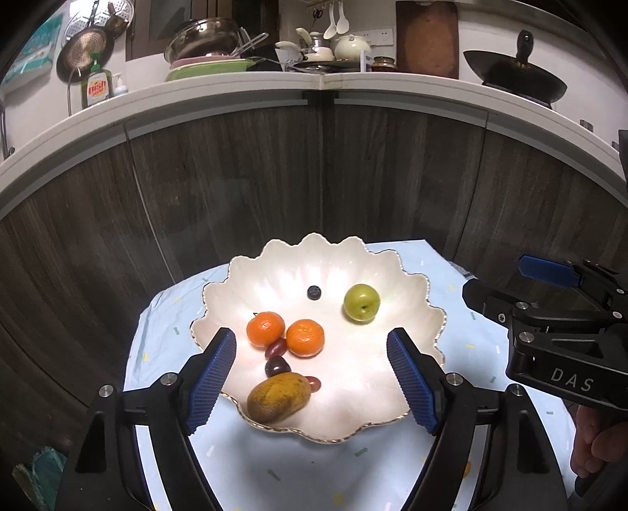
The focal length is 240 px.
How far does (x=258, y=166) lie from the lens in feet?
1.527

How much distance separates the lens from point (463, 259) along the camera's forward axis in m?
0.444

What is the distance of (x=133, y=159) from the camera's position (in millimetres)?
275

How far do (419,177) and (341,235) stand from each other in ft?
0.965

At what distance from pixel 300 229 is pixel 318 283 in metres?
0.319

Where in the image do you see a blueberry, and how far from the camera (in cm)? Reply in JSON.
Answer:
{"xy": [314, 292], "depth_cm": 34.4}

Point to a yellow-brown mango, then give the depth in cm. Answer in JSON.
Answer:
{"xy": [277, 396], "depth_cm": 18.1}

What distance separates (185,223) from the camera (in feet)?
1.317

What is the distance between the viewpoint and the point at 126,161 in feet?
0.879

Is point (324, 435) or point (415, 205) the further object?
point (415, 205)

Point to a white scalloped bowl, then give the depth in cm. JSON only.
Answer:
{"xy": [415, 326], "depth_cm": 26.9}

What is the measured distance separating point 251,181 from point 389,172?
0.298 metres

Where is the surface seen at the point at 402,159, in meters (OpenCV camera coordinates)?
(0.191, -0.223, 0.439)

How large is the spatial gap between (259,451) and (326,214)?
0.605m

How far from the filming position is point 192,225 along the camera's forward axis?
415mm

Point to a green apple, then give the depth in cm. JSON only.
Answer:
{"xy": [361, 302], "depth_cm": 29.1}

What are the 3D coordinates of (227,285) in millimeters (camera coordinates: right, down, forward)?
(-110, 24, 305)

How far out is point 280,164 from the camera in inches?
19.86

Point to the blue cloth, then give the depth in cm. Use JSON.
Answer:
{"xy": [314, 472], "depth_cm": 17.2}

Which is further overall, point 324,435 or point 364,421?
point 364,421

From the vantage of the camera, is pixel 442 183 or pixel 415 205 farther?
pixel 415 205

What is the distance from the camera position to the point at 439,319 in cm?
24.0
